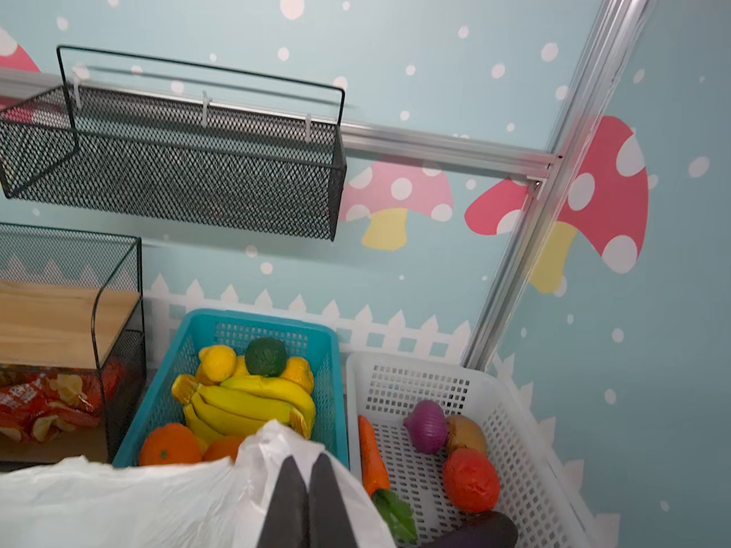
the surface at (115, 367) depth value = 52 cm
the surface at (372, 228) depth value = 62 cm
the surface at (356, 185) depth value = 59 cm
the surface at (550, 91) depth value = 56 cm
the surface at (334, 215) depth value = 42 cm
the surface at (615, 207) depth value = 51 cm
